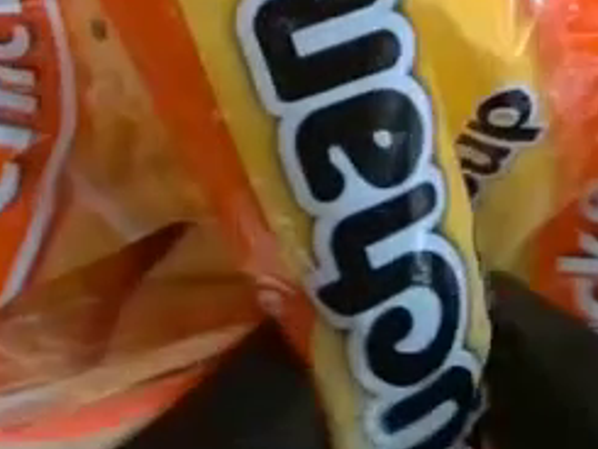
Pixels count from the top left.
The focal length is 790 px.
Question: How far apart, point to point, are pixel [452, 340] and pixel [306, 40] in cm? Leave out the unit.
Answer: 3.3

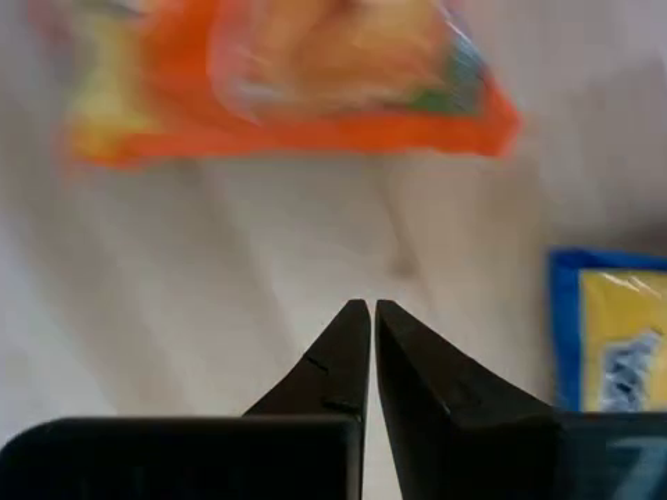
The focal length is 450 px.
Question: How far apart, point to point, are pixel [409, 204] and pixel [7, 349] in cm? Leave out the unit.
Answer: 16.0

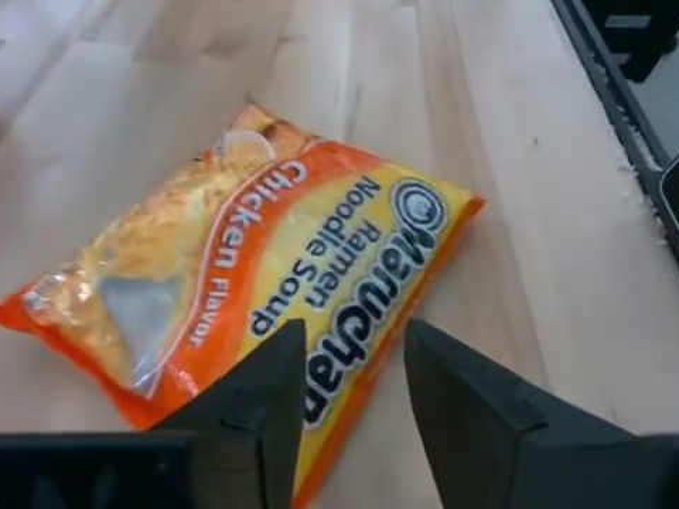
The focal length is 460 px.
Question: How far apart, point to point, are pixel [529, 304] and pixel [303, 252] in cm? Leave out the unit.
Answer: 9.4

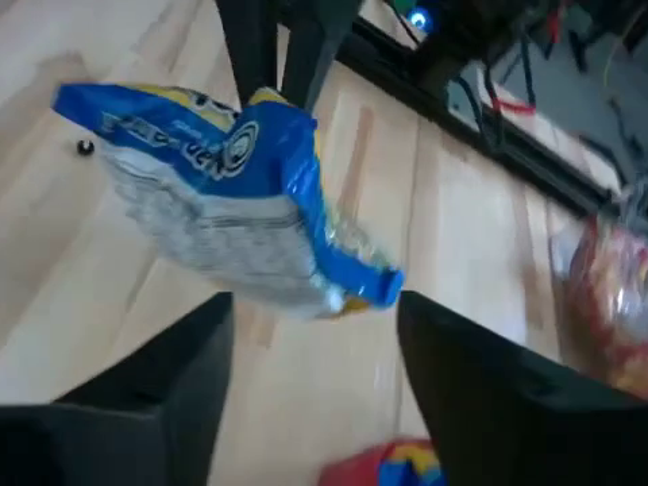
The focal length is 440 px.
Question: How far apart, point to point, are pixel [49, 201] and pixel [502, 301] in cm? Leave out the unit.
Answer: 37.6

